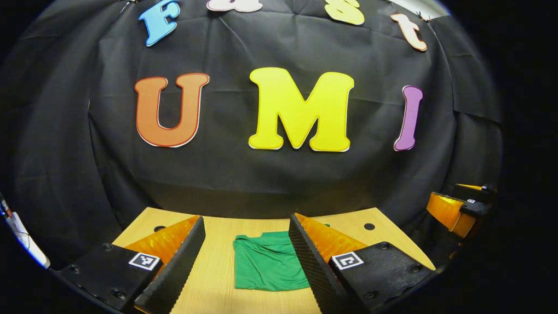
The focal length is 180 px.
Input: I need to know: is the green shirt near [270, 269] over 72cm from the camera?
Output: nope
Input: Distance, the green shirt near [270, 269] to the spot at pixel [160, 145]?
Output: 56.3cm
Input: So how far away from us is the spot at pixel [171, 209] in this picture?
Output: 58.9cm
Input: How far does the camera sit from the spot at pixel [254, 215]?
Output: 64.2cm
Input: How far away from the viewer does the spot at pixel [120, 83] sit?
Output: 38.2cm
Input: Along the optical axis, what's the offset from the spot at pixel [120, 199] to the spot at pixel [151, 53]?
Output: -12.7cm
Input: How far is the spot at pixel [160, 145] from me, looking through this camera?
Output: 48.5cm
